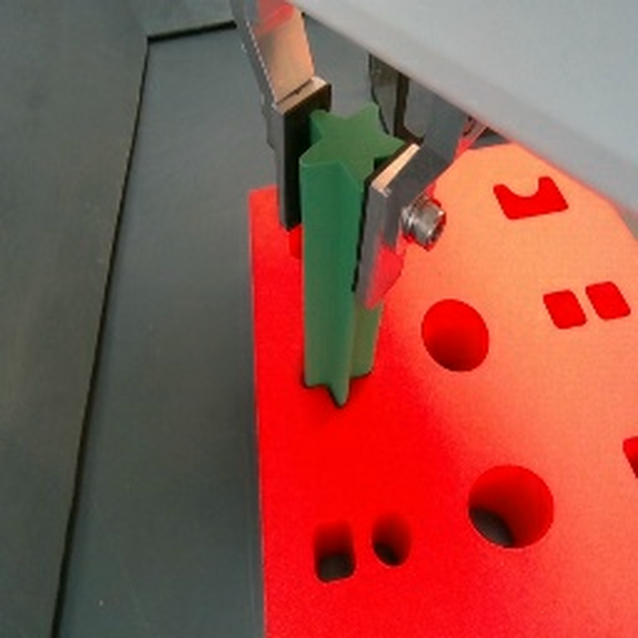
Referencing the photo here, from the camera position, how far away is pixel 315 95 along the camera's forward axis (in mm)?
131

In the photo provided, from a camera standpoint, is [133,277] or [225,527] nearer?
[225,527]

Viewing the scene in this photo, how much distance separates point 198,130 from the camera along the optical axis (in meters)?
0.39

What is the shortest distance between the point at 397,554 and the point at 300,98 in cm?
15.7

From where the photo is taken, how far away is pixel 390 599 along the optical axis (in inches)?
5.98

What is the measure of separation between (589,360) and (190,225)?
0.935 ft

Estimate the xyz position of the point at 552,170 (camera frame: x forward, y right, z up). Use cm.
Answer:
(25.9, 16.1, 7.6)

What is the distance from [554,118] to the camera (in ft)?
0.20

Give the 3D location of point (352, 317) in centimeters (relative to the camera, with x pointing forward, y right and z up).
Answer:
(15.2, 1.6, 0.1)

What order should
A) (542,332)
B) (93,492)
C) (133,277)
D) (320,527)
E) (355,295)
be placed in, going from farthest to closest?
(133,277) → (93,492) → (542,332) → (320,527) → (355,295)

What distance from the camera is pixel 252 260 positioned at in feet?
0.78

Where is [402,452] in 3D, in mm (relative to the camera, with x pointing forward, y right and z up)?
(178, 42, -45)

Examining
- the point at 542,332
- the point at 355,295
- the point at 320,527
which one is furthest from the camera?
the point at 542,332

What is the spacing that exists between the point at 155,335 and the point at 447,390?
0.652 feet

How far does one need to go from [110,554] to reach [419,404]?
0.18 m

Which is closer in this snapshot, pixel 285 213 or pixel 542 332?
pixel 285 213

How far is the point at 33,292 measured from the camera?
0.25m

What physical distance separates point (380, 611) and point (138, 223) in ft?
0.96

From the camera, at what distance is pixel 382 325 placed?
0.689ft

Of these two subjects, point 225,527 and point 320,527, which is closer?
point 320,527

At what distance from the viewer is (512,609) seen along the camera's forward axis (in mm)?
148

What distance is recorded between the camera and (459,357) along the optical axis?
0.23 metres

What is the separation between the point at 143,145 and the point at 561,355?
1.232ft
